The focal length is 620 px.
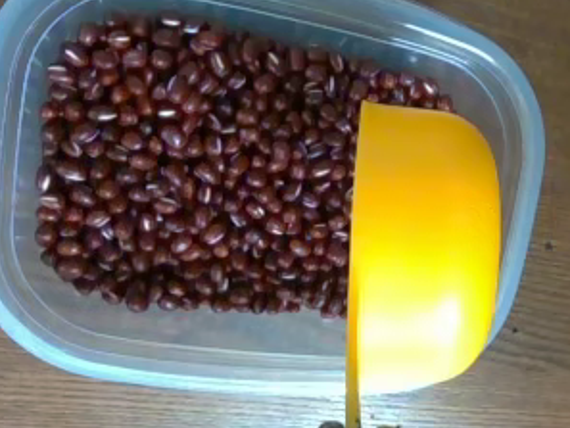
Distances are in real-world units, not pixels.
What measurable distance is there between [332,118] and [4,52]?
0.10 meters

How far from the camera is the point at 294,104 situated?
20.6cm

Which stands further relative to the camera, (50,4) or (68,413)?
(68,413)

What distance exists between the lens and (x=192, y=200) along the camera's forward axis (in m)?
0.20

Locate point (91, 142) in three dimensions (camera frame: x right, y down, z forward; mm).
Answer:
(-55, -20, 189)

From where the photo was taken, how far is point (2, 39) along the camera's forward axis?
0.16m

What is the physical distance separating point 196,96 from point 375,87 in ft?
0.20

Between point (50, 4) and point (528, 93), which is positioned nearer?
point (50, 4)

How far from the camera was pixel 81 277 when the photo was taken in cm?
19.9

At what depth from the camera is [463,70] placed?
189 mm

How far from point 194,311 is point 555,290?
17.8cm

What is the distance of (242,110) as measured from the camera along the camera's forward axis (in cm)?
19.9

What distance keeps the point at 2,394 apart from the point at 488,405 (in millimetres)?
211

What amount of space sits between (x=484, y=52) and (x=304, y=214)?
78mm

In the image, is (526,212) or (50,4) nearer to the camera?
(50,4)

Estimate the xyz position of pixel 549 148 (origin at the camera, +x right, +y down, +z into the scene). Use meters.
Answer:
(0.122, -0.030, 0.273)

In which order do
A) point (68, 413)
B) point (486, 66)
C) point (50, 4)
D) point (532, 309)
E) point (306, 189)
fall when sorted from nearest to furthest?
1. point (50, 4)
2. point (486, 66)
3. point (306, 189)
4. point (68, 413)
5. point (532, 309)

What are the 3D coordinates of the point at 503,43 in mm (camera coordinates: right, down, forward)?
(95, -74, 260)

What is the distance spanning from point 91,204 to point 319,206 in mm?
71

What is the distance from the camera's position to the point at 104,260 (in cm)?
19.8

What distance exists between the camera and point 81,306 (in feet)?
0.63

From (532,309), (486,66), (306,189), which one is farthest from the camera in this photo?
(532,309)

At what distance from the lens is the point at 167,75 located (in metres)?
0.20
